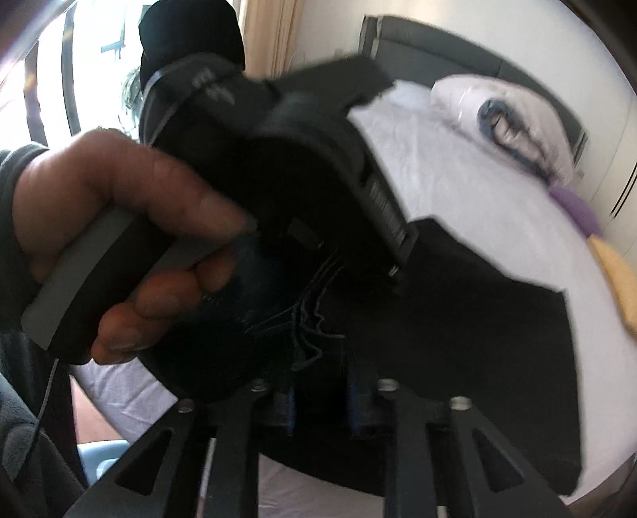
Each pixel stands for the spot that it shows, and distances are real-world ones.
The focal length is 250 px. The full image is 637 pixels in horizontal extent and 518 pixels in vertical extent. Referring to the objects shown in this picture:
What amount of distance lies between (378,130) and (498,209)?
1.239 ft

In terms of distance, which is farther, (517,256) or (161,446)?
(517,256)

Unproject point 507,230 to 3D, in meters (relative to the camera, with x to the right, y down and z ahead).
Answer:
(0.368, -0.094, 0.371)

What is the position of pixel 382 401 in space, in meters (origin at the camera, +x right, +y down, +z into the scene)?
(0.021, 0.040, 0.071)

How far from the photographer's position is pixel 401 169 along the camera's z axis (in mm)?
418

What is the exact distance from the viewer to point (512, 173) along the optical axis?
66.9 cm

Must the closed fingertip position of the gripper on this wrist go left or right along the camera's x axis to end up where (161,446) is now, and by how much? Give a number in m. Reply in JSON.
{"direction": "left", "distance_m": 0.047}

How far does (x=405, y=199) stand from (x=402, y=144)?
309 mm

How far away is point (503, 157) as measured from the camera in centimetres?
65.3

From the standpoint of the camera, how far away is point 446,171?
1.570 ft

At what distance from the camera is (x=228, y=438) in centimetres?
5.2

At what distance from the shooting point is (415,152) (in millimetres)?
516

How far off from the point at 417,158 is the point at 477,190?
0.161 meters

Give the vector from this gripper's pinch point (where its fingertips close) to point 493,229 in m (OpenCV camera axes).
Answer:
(0.314, -0.124, 0.227)

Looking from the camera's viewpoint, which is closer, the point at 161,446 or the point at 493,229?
the point at 161,446

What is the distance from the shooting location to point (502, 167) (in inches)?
26.44

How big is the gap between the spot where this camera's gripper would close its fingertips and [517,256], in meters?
0.401

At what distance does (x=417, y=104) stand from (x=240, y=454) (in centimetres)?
137.7

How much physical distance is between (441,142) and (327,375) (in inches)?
33.07

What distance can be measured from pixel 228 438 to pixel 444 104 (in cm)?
127.4

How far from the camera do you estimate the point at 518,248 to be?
0.339 metres

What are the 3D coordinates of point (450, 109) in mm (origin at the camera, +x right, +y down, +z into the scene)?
(582, -745, 781)

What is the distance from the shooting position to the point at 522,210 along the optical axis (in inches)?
18.20
